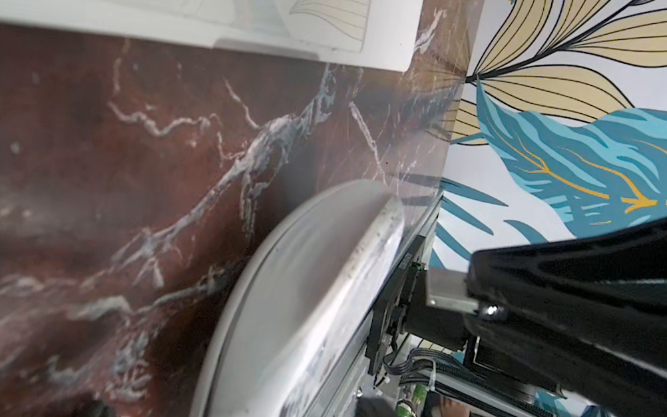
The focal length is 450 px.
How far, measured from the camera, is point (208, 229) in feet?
0.38

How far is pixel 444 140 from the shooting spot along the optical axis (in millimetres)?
624

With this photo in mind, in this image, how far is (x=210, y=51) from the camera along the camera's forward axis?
0.311 ft

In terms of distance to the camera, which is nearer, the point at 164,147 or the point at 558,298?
the point at 164,147

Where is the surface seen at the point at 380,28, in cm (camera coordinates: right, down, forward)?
(1.7, -6.7, 17.9)

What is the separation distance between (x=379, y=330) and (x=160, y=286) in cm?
32.3

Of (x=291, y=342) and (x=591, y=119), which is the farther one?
(x=591, y=119)

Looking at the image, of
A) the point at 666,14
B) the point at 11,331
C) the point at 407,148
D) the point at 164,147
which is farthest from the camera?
the point at 666,14

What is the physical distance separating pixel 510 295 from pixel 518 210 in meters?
0.67

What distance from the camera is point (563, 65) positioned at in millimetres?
692

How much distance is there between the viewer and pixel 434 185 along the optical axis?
24.51 inches

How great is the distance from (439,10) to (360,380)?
11.05 inches

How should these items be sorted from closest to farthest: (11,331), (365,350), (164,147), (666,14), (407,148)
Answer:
(11,331) → (164,147) → (407,148) → (365,350) → (666,14)

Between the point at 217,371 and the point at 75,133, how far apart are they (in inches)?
2.44

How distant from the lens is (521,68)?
70.9 centimetres

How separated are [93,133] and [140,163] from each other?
0.047 feet

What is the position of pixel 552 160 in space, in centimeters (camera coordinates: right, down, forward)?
(30.1, -6.9, 72.6)

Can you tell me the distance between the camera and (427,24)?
0.32m

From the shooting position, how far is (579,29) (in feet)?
2.22

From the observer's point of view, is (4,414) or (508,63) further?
(508,63)

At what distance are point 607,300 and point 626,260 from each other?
0.83 inches

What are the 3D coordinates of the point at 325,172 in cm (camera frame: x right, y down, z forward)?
(-0.5, -1.5, 19.4)

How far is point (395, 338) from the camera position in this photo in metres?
0.47
